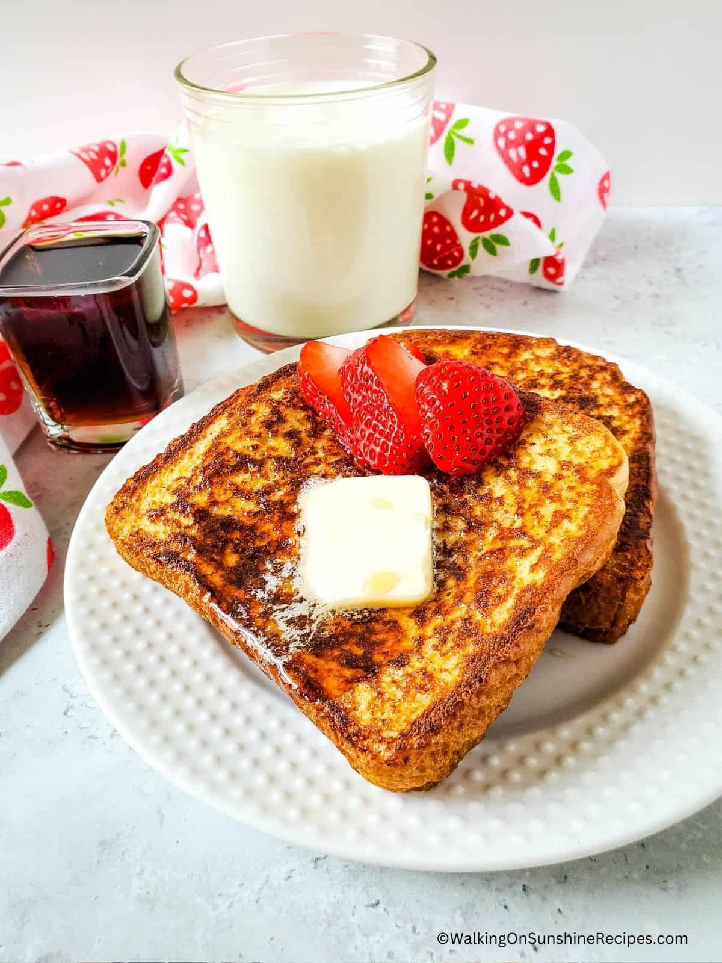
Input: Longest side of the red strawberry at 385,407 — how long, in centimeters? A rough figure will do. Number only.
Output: 4
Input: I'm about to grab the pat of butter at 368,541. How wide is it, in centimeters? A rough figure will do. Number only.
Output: 4
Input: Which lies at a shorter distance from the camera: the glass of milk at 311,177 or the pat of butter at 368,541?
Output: pat of butter
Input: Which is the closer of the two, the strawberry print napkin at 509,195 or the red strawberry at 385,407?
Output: red strawberry
